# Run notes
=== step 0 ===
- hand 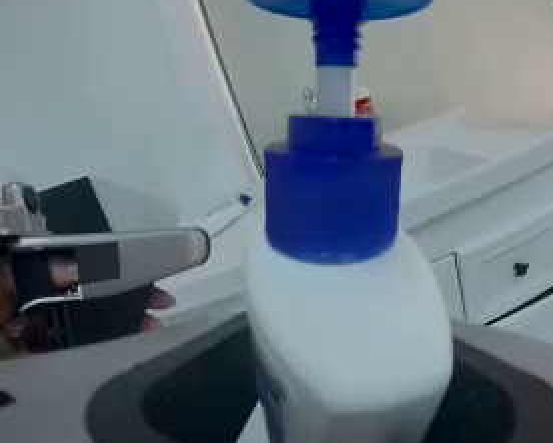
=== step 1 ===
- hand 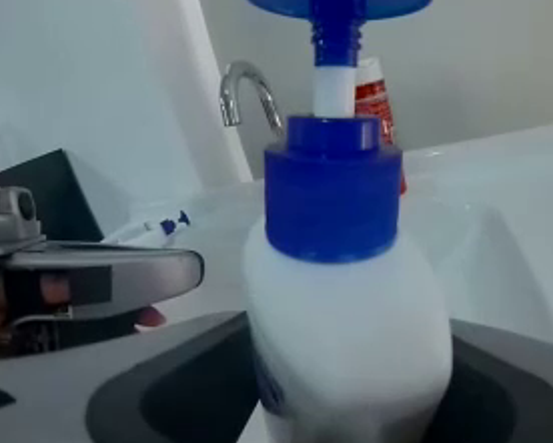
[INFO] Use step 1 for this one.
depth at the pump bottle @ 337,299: 7.6 centimeters
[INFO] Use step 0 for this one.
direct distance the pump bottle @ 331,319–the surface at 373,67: 108.5 centimeters
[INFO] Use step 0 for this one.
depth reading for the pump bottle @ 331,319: 7.7 centimeters
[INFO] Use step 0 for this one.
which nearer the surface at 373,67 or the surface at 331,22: the surface at 331,22
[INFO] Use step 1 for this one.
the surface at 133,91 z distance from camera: 63.9 centimeters
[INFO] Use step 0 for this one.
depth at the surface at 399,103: 98.1 centimeters
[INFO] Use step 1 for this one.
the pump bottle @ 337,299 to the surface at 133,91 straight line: 73.0 centimeters
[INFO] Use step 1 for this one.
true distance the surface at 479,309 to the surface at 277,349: 32.8 centimeters
